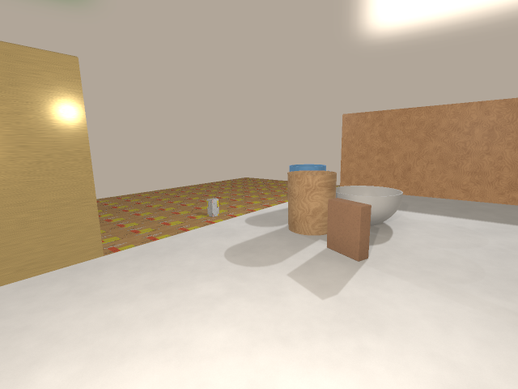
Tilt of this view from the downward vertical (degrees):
80 deg
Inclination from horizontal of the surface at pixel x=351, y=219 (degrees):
90 deg
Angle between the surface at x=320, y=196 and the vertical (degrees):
1 deg
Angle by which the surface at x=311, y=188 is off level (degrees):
89 deg
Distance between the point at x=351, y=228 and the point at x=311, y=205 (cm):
11.5 cm
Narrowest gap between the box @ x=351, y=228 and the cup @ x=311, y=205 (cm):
5.4 cm
